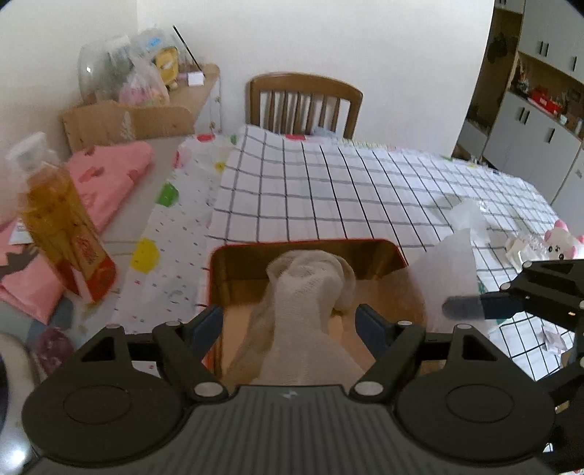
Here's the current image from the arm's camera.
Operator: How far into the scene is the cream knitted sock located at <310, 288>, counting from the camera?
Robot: 7.7 in
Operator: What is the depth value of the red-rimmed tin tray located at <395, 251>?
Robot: 10.2 in
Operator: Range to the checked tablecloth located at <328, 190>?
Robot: 16.8 in
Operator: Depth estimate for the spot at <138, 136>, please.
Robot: 19.7 in
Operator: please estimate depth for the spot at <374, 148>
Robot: 21.8 in
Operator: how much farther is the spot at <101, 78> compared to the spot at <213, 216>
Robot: 2.9 in
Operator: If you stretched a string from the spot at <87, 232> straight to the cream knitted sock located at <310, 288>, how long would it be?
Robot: 8.6 in
